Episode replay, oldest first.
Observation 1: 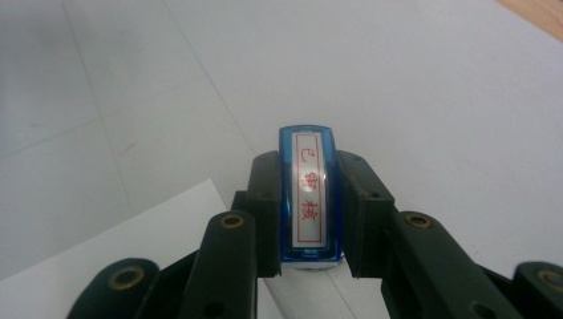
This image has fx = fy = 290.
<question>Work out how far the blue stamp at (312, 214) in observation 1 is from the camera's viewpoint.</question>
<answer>Seen from the camera, the blue stamp at (312, 214) in observation 1 lies at a depth of 8.0 cm.</answer>
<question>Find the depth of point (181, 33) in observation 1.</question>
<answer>Relative to the camera, point (181, 33) in observation 1 sits at a depth of 27.6 cm.</answer>
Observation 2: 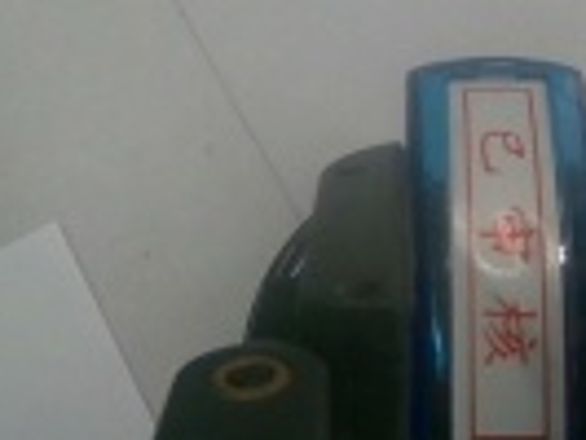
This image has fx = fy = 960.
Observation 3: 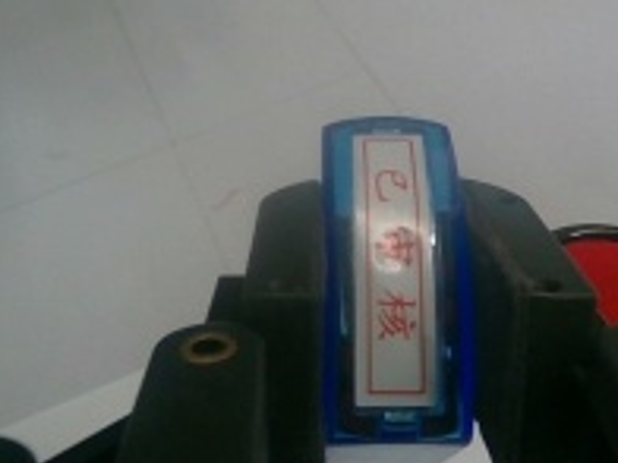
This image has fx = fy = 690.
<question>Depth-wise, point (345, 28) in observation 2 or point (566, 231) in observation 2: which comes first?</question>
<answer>Between point (345, 28) in observation 2 and point (566, 231) in observation 2, the one more in the foreground is point (566, 231) in observation 2.</answer>
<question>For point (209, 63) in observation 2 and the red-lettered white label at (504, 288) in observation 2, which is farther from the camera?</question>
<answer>Of point (209, 63) in observation 2 and the red-lettered white label at (504, 288) in observation 2, the more distant from the viewpoint is point (209, 63) in observation 2.</answer>
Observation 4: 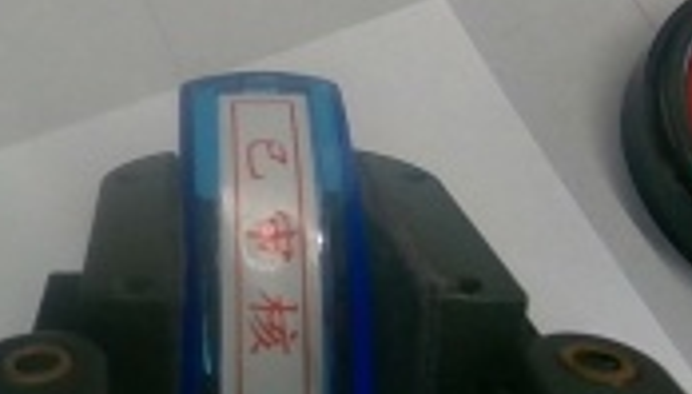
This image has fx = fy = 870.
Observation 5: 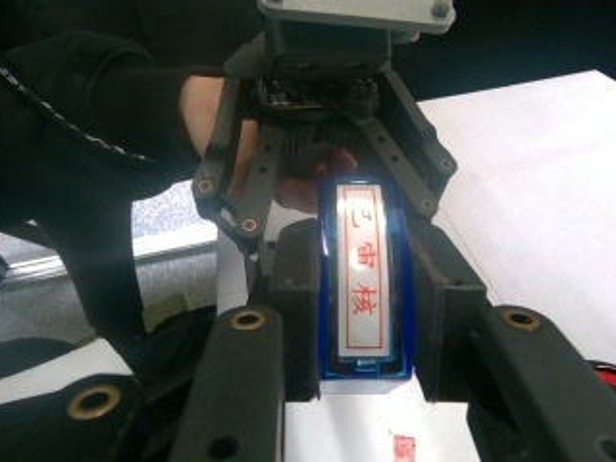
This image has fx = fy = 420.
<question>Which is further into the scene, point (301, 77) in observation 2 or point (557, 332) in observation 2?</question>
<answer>Between point (301, 77) in observation 2 and point (557, 332) in observation 2, the more distant from the lens is point (301, 77) in observation 2.</answer>
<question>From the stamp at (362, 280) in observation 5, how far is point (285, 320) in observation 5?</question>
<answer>The actual distance between the stamp at (362, 280) in observation 5 and point (285, 320) in observation 5 is close to 2.0 cm.</answer>
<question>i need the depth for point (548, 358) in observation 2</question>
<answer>In camera coordinates, point (548, 358) in observation 2 has a depth of 8.0 cm.</answer>
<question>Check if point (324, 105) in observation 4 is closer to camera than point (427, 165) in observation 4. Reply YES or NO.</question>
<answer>YES</answer>
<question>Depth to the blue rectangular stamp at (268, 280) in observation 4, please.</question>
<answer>The blue rectangular stamp at (268, 280) in observation 4 has a depth from the camera of 8.3 cm.</answer>
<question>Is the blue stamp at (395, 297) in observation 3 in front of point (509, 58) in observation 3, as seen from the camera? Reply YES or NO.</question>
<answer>YES</answer>
